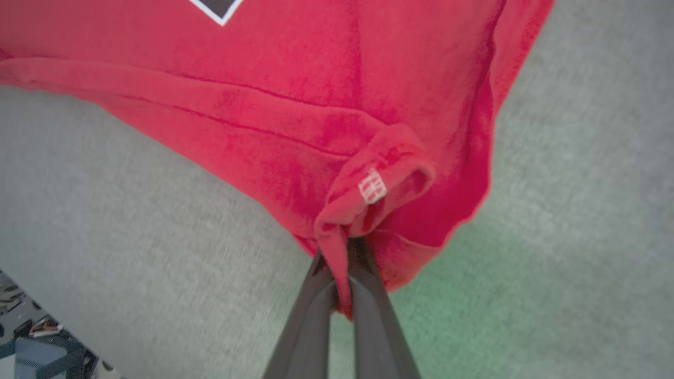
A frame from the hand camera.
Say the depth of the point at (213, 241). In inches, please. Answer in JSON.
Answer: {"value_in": 4.7}
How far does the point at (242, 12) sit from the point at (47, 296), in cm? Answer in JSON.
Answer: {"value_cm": 19.3}
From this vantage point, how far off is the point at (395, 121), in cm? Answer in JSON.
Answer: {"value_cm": 10.0}
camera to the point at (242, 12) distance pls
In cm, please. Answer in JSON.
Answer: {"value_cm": 10.8}
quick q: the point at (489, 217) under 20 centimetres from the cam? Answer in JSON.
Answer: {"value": true}
